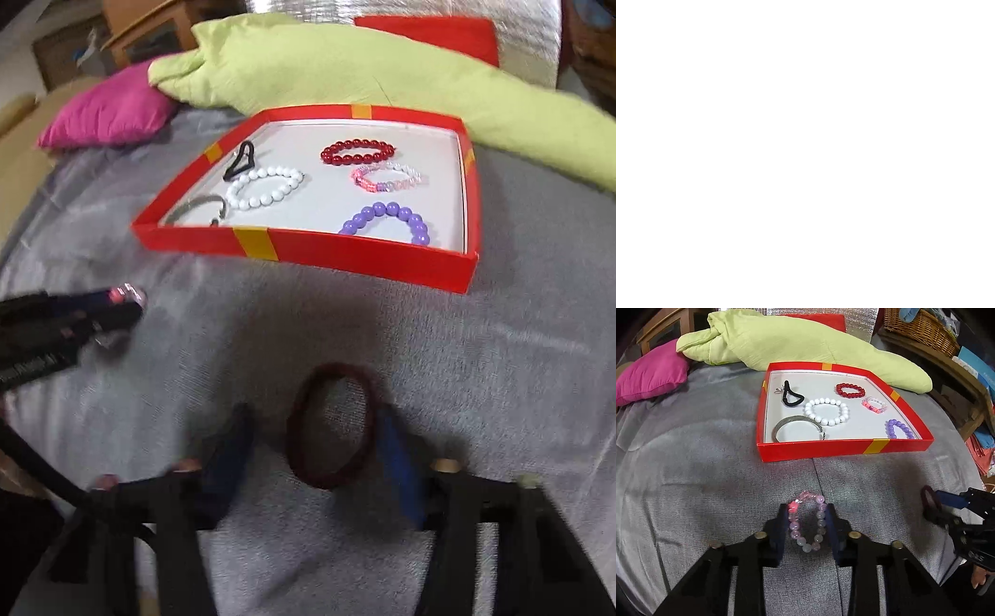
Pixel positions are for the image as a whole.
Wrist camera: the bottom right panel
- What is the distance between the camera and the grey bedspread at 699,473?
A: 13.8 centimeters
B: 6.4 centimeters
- A: 13.8 centimeters
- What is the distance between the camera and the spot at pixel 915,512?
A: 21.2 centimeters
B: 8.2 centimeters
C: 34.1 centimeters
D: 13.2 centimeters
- D: 13.2 centimeters
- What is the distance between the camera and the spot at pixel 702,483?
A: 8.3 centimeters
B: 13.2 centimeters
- B: 13.2 centimeters
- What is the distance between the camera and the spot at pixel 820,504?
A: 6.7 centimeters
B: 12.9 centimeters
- B: 12.9 centimeters
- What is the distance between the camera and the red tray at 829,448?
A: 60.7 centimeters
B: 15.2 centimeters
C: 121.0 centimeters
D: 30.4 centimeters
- B: 15.2 centimeters
